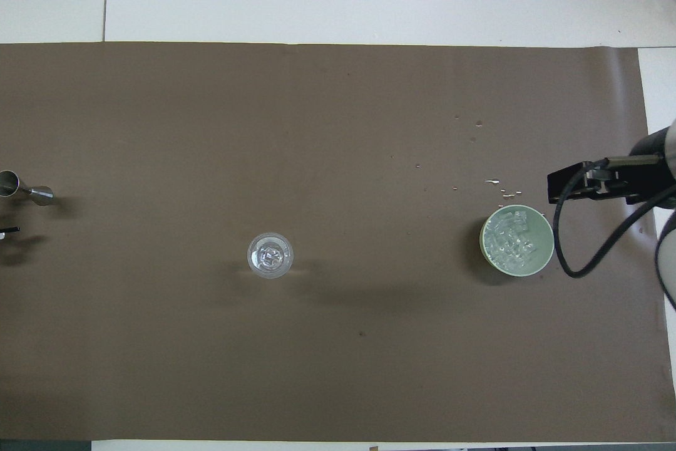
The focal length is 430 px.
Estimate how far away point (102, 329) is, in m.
0.83
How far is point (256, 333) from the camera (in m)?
0.84
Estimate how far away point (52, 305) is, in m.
0.84
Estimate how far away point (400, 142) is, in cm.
87.8
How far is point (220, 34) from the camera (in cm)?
90.1
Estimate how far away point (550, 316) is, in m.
0.84
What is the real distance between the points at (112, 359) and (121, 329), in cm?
5.7
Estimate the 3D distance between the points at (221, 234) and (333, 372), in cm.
34.5
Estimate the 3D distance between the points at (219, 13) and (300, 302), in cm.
63.2
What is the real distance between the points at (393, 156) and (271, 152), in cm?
24.9
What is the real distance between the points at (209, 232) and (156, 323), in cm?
20.6
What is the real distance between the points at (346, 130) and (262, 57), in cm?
23.4
